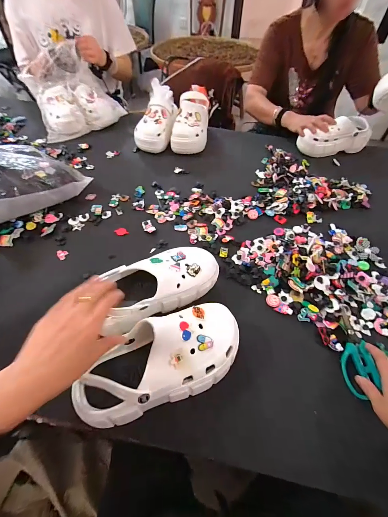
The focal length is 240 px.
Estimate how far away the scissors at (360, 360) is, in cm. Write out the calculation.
Edge pixels: (342, 312), (382, 391)
Actual span across the line of sight ≈ 15.4 cm
Span in the image = √((382 - 342)² + (391 - 312)²) = 89 px
Distance = focal length · actual span / span in the image = 240 · 15.4 / 89 = 41.5 cm
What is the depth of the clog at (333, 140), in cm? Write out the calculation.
Edge pixels: (295, 142), (371, 132)
Actual span across the line of sight ≈ 25.9 cm
Span in the image = √((371 - 295)² + (142 - 132)²) = 77 px
Distance = focal length · actual span / span in the image = 240 · 25.9 / 77 = 80.7 cm
